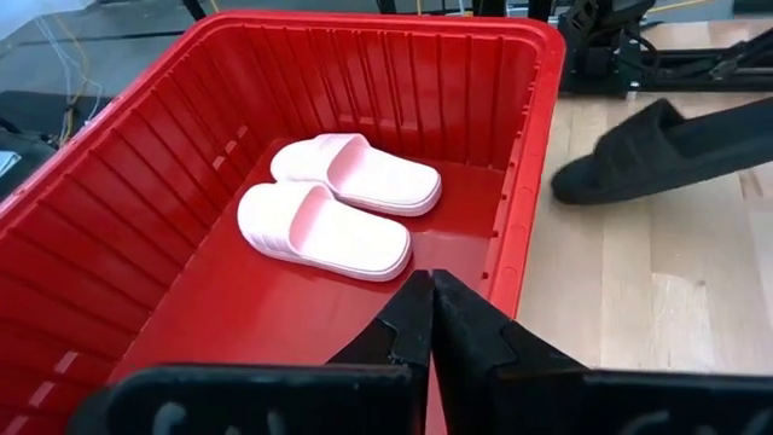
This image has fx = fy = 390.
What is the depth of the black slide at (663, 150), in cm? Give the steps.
Real size ≈ 8.9 cm
Edge pixels: (652, 104), (673, 188)
Size in pixels = √((673 − 652)² + (188 − 104)²) = 87 px
Distance from the camera = focal length × real size ÷ size in pixels = 390 × 8.9 ÷ 87 = 39.9 cm
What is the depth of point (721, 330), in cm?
37.2
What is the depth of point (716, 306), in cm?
38.6
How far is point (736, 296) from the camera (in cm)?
38.7
